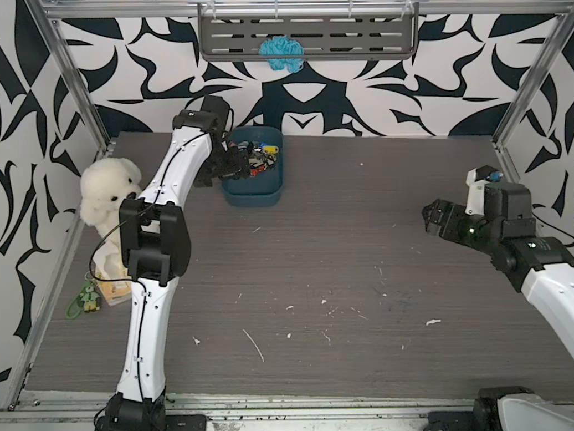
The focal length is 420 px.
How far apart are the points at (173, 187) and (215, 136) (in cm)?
15.9
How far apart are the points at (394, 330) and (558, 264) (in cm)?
41.6
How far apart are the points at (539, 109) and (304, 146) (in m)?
0.635
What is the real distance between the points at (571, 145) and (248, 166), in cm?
75.5
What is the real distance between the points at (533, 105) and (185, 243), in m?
1.004
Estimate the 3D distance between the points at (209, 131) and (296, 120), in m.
0.507
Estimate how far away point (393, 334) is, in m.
0.881
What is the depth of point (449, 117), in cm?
122.5
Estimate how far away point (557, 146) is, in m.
1.035
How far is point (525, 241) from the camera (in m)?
0.588
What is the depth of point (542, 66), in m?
1.053
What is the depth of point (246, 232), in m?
1.039
